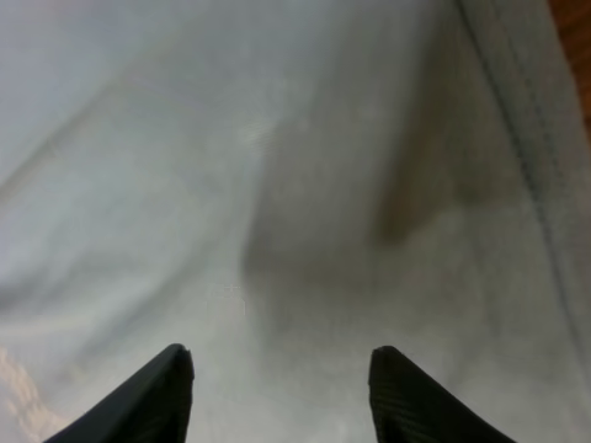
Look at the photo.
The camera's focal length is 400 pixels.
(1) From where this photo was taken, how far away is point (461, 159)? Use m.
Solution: Roughly 0.104 m.
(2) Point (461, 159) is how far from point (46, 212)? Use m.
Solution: Roughly 0.144 m.
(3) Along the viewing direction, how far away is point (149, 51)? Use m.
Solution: Roughly 0.109 m.
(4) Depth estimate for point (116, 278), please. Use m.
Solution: Roughly 0.154 m.
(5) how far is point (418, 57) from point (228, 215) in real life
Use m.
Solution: Roughly 0.071 m.
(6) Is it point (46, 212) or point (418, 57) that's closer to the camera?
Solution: Point (418, 57).
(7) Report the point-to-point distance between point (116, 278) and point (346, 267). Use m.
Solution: Roughly 0.091 m.
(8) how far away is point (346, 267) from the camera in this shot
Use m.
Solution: Roughly 0.127 m.
